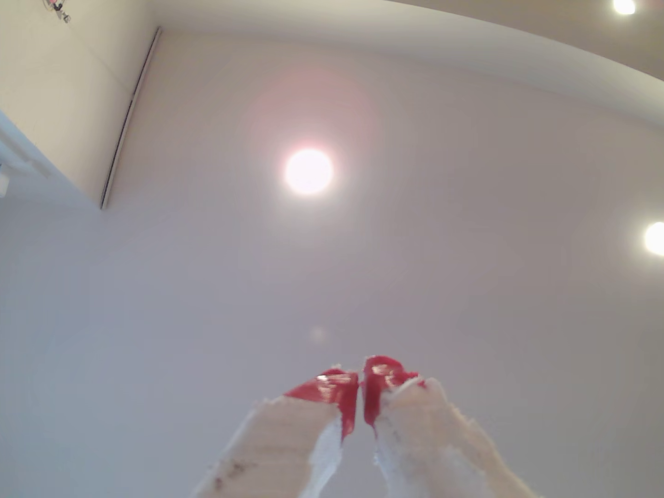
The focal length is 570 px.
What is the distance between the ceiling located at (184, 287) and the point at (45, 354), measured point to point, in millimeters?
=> roughly 198 mm
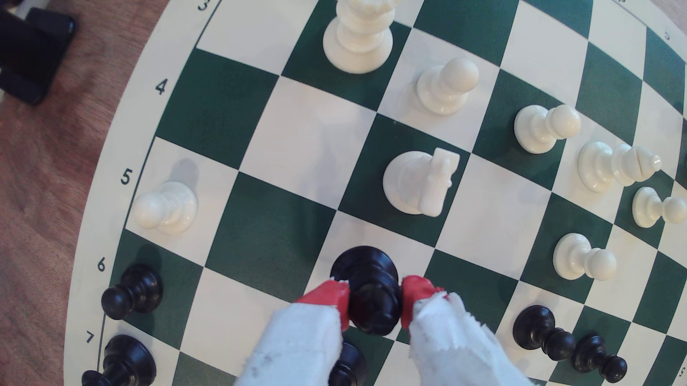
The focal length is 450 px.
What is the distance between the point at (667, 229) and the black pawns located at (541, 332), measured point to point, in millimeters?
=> roughly 92 mm
